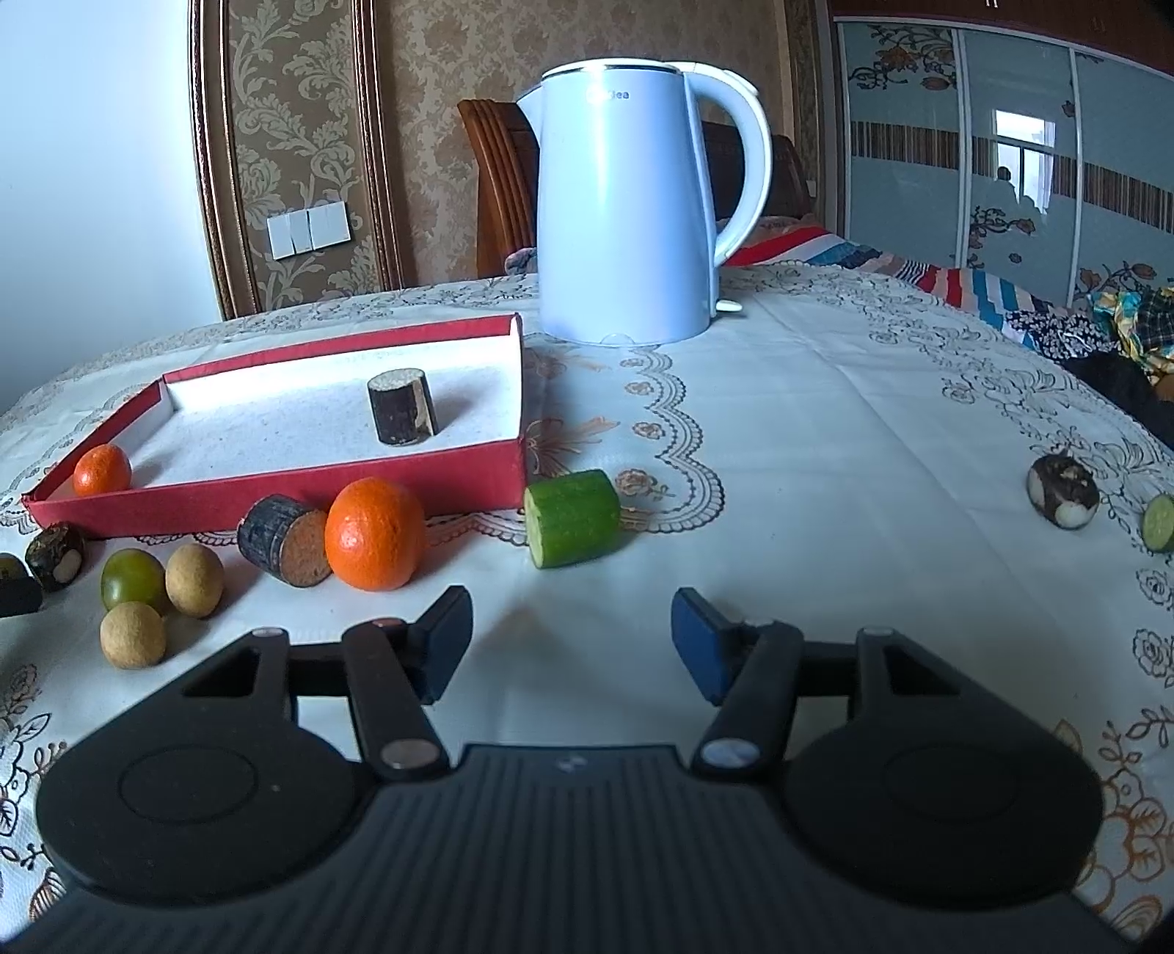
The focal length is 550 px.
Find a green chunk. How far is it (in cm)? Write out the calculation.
Position in the image: (572, 514)
Edges: (527, 529), (619, 507)
Apparent size = sqrt((619 - 527)^2 + (529 - 507)^2) = 95 px
Actual size: about 3.5 cm
Depth = focal length * actual size / apparent size = 550 * 3.5 / 95 = 20.3 cm
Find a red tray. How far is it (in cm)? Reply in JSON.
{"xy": [218, 435], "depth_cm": 33.7}
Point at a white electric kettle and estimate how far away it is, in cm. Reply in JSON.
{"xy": [633, 249], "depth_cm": 40.3}
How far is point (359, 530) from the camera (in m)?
0.183
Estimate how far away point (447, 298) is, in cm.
62.4
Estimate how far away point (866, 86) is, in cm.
250.8
